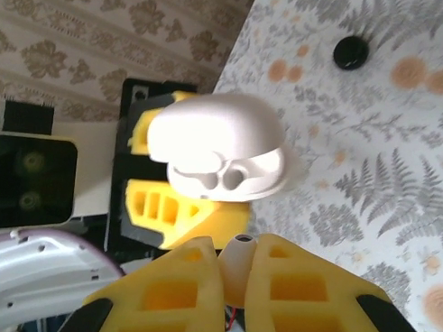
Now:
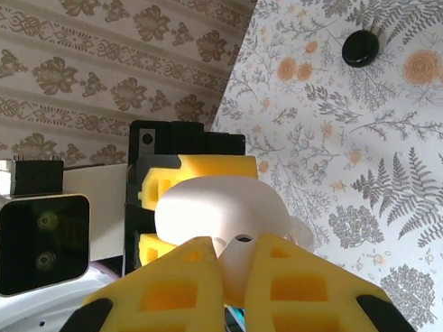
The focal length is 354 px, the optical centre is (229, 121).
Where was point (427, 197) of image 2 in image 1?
[407, 196]
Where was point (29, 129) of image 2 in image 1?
hidden
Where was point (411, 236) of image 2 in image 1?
[390, 235]
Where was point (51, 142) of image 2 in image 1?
hidden
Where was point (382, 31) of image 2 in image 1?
[372, 38]
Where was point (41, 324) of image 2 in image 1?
[10, 305]
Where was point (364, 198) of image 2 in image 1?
[346, 197]
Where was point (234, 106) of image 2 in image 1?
hidden
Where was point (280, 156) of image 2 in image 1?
hidden
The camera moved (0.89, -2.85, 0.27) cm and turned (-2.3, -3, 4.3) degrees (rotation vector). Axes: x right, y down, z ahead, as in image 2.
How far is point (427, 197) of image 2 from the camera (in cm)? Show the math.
Same point in image 1: (407, 196)
Lens distortion: small
With the camera's turn undone = (407, 196) rotated by (2.3, 3, -4.3) degrees = (434, 169)
Shift in y = 169 - 197 = -28 px
Pixels from centre = 169 - 121 = 48 px
Depth = (focal length × move down - pixels from centre × move ahead) / shift = (354 × (-2.85) - 48 × 0.27) / (-28) = (-1008.9 - 12.96) / (-28) = -1021.86 / (-28) = 36.5 cm
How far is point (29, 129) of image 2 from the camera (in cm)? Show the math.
Same point in image 1: hidden, so can't triangulate
Depth by eye ≈ 61.2 cm
